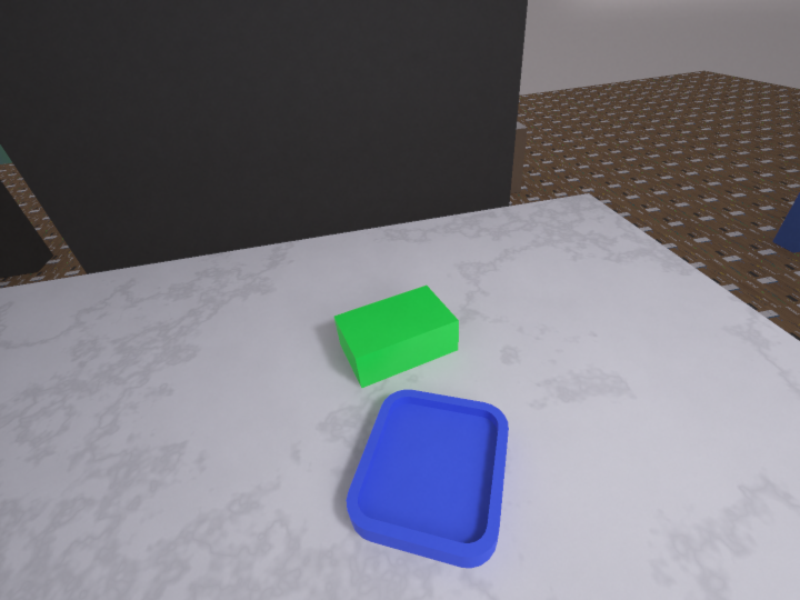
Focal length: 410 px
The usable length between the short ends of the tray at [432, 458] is 8.8 centimeters.
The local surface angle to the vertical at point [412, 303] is 90°.
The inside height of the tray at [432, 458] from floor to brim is 0.8 centimeters.
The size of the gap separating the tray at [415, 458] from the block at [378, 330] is 2.8 centimeters.
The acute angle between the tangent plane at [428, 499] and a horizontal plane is 0°.
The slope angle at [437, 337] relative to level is 90°.
